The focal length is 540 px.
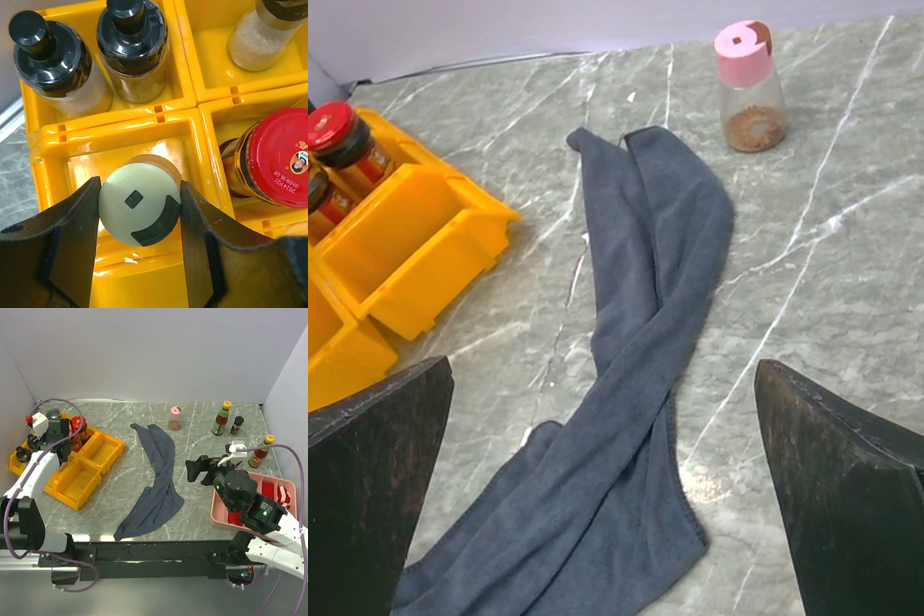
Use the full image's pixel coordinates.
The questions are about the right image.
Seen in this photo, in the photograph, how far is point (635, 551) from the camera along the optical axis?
1.226 ft

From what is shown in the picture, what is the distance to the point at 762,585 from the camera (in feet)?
1.148

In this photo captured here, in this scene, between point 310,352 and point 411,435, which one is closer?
point 411,435

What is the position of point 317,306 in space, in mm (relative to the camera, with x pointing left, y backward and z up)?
(316, -565, 1)

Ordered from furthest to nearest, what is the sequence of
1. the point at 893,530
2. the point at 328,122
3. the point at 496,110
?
the point at 496,110
the point at 328,122
the point at 893,530

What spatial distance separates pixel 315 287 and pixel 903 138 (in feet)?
1.943

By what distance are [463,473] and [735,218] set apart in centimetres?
33.4

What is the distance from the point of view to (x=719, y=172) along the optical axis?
1.736 ft

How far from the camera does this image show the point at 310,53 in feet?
2.770

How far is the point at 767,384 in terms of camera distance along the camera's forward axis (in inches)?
5.39

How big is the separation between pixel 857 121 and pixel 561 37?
1.334ft

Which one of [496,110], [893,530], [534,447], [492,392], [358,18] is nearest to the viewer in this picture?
[893,530]

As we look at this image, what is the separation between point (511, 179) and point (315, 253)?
0.732 ft

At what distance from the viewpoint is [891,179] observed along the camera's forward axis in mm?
463

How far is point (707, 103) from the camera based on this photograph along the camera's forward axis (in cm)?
57.9

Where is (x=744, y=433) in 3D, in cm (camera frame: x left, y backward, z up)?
(-9.7, -40.0, -9.4)

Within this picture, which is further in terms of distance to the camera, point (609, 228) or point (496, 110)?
point (496, 110)

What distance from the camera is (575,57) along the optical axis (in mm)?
700

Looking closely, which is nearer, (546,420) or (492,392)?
(546,420)

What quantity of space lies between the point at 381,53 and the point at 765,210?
668mm

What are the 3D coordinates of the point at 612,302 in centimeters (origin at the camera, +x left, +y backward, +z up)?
(0.4, -48.2, 0.5)

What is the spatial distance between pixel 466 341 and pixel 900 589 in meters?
0.495

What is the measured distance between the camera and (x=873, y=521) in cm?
7.8
